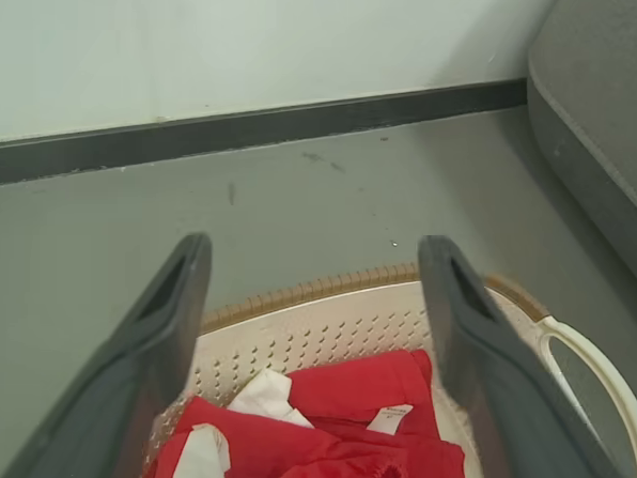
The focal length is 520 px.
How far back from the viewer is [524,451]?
67 mm

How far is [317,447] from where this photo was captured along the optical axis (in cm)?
36.3

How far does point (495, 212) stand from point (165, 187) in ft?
1.20

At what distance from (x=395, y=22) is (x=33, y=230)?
40.2 centimetres

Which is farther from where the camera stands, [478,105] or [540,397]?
[478,105]

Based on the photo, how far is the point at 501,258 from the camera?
21.92 inches

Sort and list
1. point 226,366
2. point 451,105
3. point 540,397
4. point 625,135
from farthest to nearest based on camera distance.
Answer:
1. point 451,105
2. point 625,135
3. point 226,366
4. point 540,397

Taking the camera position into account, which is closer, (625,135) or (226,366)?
(226,366)

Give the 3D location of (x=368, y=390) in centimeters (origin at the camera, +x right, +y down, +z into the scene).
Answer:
(3.9, 11.5, 39.1)

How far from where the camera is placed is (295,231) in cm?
52.5

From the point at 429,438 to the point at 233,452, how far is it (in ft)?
0.53

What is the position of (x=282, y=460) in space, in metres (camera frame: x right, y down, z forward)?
(-0.023, 0.148, 0.345)

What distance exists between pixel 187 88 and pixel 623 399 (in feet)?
1.41

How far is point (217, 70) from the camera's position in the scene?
18.96 inches

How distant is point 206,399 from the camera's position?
365 millimetres

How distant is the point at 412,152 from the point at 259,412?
37.2 centimetres

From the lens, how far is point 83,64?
16.79 inches

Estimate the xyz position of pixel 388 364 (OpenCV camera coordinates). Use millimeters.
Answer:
(56, 98, 404)

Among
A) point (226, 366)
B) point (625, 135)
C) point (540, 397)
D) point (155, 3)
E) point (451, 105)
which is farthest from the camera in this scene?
point (451, 105)

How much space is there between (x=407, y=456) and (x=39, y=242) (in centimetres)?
36.7

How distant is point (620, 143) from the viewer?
477 millimetres

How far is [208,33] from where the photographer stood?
0.45 meters

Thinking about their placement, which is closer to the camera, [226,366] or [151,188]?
[226,366]
